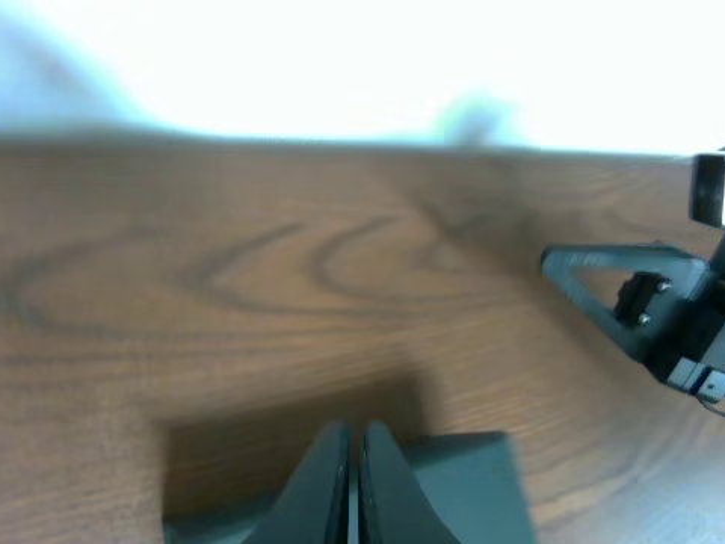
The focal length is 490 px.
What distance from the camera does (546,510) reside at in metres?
0.424

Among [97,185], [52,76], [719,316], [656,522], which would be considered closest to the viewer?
[719,316]

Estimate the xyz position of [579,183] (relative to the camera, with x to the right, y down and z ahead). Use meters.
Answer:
(0.264, -0.108, 0.604)

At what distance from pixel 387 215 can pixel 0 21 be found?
29.8 centimetres

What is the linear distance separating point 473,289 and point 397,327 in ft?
0.319

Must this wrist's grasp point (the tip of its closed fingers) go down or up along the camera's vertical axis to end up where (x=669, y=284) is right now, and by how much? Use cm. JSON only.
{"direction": "up", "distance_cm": 2.7}

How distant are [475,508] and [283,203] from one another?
0.257 metres

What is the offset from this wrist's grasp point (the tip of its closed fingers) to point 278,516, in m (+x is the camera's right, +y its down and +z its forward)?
(-0.007, -0.004, -0.036)

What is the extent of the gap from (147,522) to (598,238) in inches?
21.32

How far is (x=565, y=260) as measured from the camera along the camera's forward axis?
0.984 feet

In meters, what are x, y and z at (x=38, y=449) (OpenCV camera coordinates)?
(-0.182, 0.100, 0.268)

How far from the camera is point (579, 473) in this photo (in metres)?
0.456

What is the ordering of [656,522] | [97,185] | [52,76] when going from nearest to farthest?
1. [52,76]
2. [97,185]
3. [656,522]

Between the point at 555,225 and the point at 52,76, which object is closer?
the point at 52,76

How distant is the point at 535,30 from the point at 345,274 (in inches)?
9.95

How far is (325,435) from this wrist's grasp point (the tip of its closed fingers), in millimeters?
13

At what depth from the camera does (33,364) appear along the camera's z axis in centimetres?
27.9

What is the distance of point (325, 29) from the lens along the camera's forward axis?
0.320 metres

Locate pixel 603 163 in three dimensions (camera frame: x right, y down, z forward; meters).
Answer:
(0.314, -0.141, 0.645)

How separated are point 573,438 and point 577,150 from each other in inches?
14.09

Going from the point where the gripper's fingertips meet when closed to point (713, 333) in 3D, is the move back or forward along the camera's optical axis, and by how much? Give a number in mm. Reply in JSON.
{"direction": "forward", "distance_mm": 170}

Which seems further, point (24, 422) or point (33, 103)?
point (33, 103)

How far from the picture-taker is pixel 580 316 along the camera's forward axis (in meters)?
0.527

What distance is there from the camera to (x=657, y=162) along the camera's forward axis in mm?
718

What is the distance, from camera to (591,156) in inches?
25.06

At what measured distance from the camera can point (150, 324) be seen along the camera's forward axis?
12.48 inches

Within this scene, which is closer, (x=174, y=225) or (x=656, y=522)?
(x=174, y=225)
